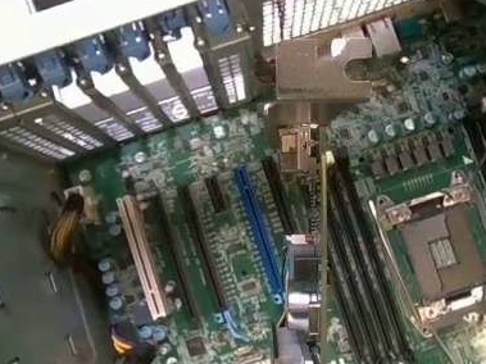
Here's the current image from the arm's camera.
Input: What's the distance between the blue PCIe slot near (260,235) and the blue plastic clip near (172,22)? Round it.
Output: about 15 centimeters
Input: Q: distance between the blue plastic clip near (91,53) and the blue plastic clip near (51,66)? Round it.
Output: about 2 centimeters
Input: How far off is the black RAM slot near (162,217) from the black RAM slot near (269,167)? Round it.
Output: about 8 centimeters
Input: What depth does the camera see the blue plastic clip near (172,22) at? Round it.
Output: about 24 centimeters
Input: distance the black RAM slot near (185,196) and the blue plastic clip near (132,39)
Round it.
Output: about 13 centimeters
